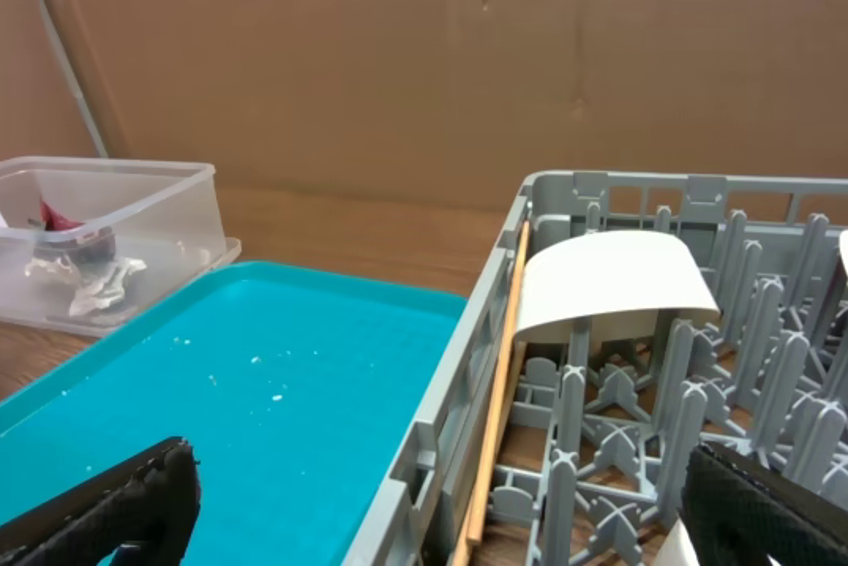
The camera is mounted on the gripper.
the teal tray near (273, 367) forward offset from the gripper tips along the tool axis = 10 inches
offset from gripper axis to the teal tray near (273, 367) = 5 inches to the left / 6 inches down
